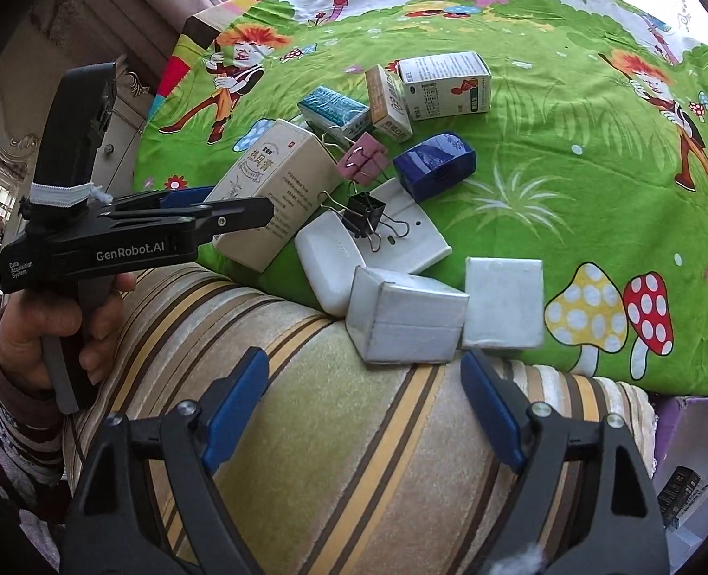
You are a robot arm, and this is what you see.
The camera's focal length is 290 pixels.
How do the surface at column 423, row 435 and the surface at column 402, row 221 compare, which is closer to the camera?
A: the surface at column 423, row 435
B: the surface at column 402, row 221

A

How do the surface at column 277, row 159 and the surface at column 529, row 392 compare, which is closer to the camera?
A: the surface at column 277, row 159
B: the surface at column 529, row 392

B

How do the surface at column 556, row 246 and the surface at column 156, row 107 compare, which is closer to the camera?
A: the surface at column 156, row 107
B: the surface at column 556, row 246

B

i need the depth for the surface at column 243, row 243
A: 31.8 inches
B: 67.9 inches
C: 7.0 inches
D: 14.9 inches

C

